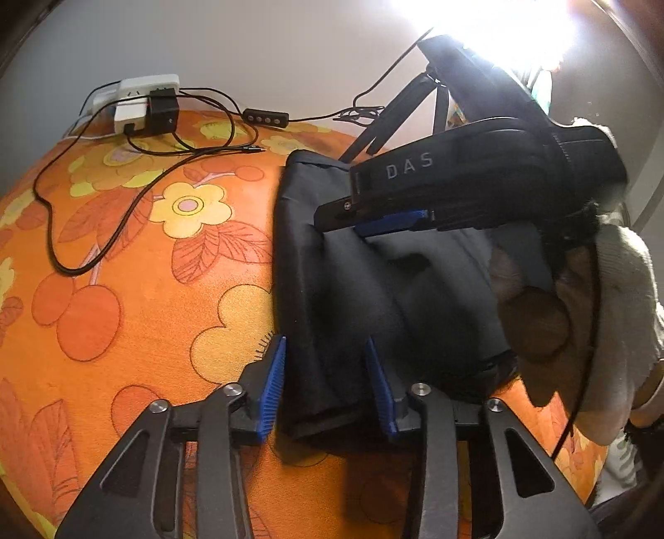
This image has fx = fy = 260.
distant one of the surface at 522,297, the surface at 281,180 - The surface at 281,180.
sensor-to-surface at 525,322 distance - 92 millimeters.
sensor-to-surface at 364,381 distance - 118 millimeters.
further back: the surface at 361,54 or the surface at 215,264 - The surface at 361,54.
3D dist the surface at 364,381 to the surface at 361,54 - 386 millimeters.
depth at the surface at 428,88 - 202 millimeters.
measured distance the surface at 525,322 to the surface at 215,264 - 174 millimeters.
